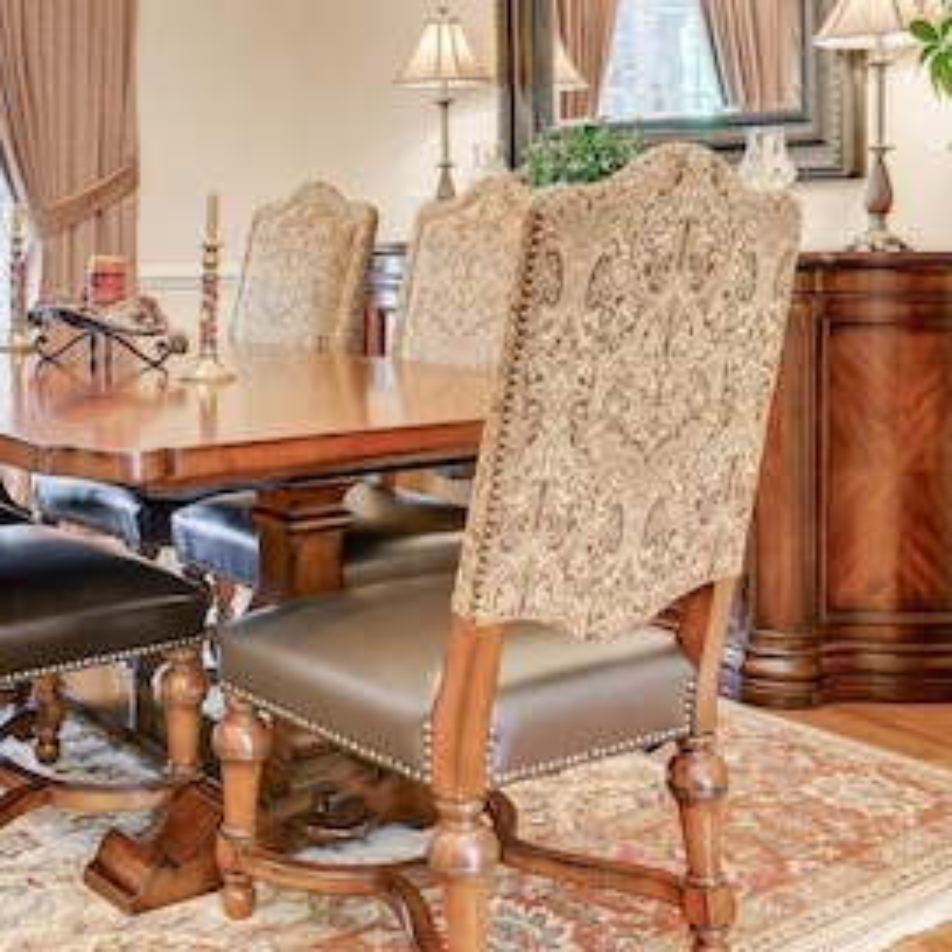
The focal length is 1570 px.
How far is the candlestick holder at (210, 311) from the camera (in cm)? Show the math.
Opposite edges: (220, 243), (200, 386)
True size ≈ 26.2 cm
Size in pixels = √((220 - 200)² + (386 - 243)²) = 144 px
Distance = focal length · true size / size in pixels = 1570 · 26.2 / 144 = 285.7 cm
